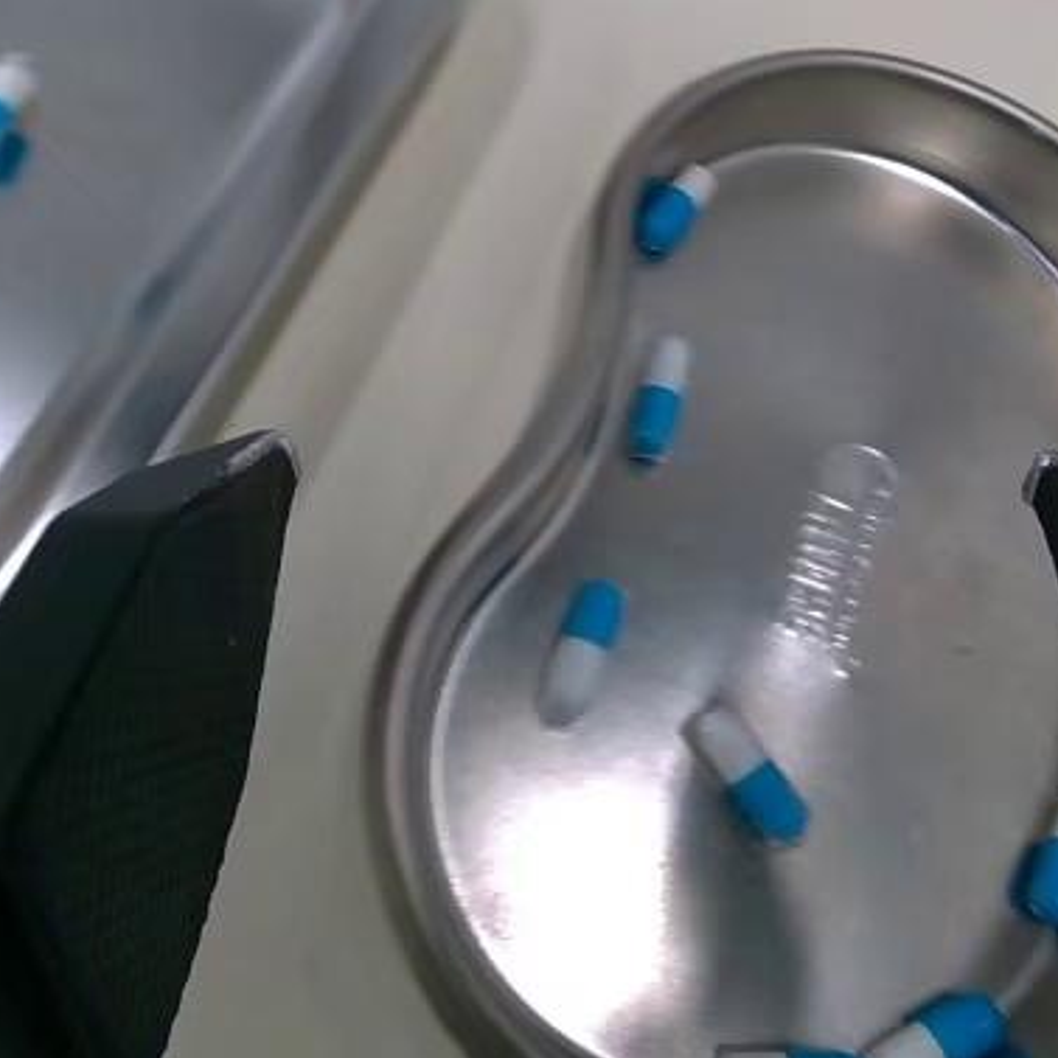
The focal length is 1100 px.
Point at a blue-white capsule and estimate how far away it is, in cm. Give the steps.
Location: (756, 784)
Edge pixels: (700, 716), (796, 840)
Apparent size = sqrt((796 - 700)^2 + (840 - 716)^2) = 157 px
True size: about 2.3 cm
Distance from the camera = focal length * true size / apparent size = 1100 * 2.3 / 157 = 16.1 cm
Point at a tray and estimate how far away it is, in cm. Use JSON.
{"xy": [916, 279], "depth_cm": 22.2}
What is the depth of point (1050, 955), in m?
0.160
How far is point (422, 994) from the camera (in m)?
0.147
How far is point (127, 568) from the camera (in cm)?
6.7
